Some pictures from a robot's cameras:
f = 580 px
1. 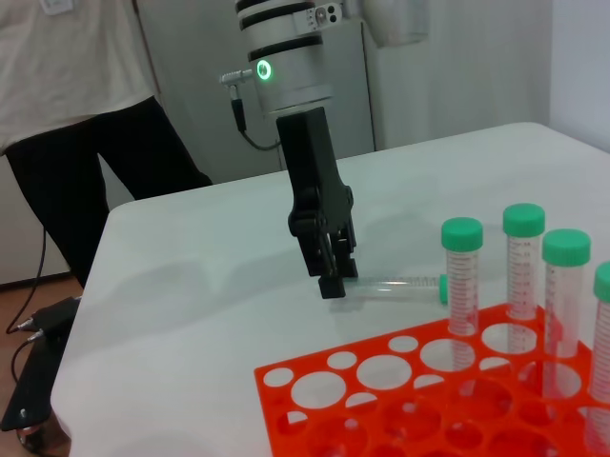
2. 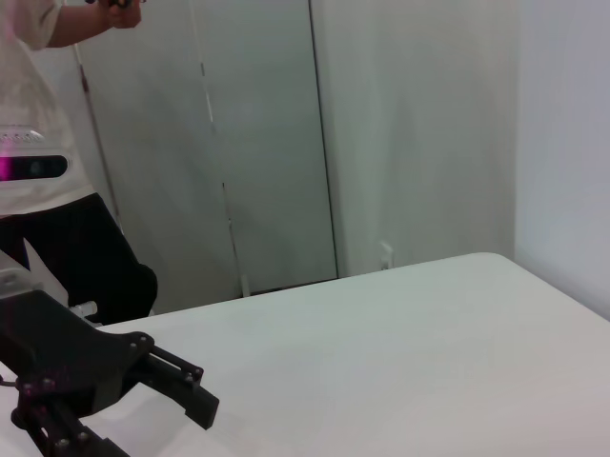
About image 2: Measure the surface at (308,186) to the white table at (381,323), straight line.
About 55.3 in

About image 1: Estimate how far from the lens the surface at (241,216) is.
About 27.1 in

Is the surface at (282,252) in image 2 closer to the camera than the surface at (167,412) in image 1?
No

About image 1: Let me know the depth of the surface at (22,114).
About 46.7 in

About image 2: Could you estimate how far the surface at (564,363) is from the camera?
About 21.4 in

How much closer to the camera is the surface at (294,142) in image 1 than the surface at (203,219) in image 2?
63.0 in

